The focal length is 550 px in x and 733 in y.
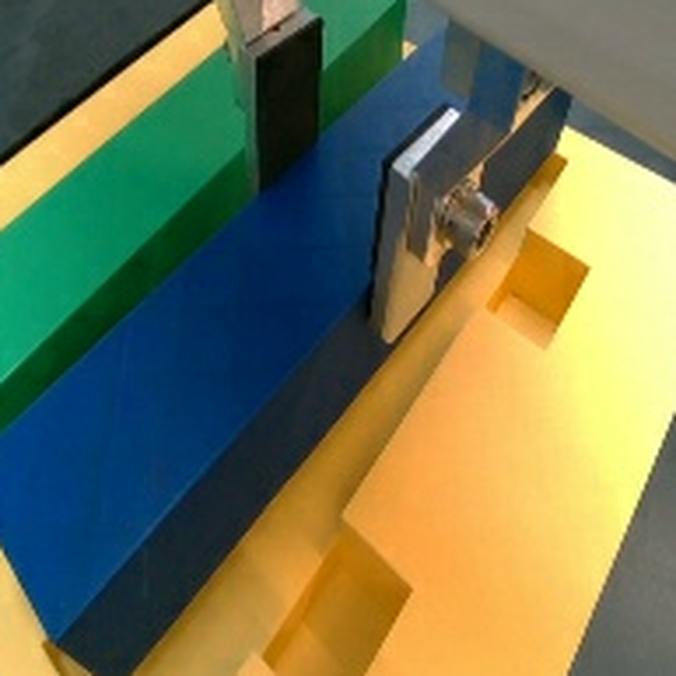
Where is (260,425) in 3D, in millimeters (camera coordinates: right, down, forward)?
(-16, 14, 115)

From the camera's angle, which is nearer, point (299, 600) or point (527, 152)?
point (299, 600)

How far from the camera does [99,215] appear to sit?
0.156 meters

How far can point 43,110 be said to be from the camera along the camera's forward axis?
296mm

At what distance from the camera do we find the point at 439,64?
0.566ft

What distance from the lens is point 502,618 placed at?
0.132 meters

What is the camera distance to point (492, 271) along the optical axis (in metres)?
0.195

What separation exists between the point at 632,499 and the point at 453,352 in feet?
0.181

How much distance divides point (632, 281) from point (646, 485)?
62 millimetres

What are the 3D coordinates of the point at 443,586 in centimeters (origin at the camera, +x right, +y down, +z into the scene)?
(2.6, 4.6, 13.5)

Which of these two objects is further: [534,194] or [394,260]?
[534,194]

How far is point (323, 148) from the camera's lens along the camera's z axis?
152 millimetres

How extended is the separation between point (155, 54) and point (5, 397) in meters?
0.154

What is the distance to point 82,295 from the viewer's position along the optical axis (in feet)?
0.467

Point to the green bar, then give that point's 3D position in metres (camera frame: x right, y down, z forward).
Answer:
(75, 292), at (-0.071, -0.009, 0.143)

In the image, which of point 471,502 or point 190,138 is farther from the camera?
point 190,138

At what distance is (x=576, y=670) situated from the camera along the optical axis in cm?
17.6

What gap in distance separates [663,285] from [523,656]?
105 mm
